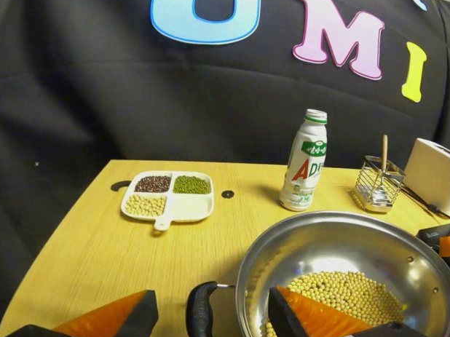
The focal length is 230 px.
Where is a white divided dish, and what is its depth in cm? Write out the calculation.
Pixel: (188, 208)
Edges: (121, 200), (213, 200)
Size in pixels = 213 − 121 = 92 px
Physical size ≈ 16.0 cm
Distance from the camera = focal length × physical size / size in pixels = 230 × 16.0 / 92 = 40.0 cm
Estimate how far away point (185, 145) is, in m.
0.603
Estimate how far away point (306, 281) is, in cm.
24.7
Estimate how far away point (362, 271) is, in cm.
25.1
